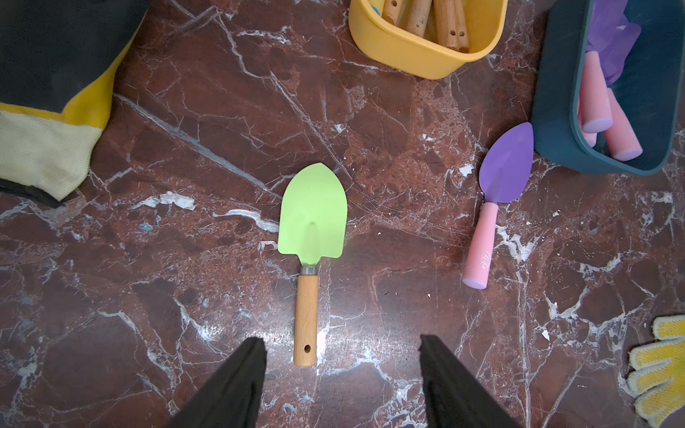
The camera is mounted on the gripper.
The TCP must translate sideways to align with the green shovel near x=315, y=199, by 28 mm left.
The yellow storage box near x=389, y=45 is at a depth of 245 mm.
The gap from the gripper tips to the purple shovel near x=507, y=164 is around 333 mm.
The end effector points straight at the yellow storage box near x=389, y=45 after shifting 49 mm right and 120 mm up.
The approach-axis offset between the TCP and the green shovel near x=315, y=199 is 179 mm.
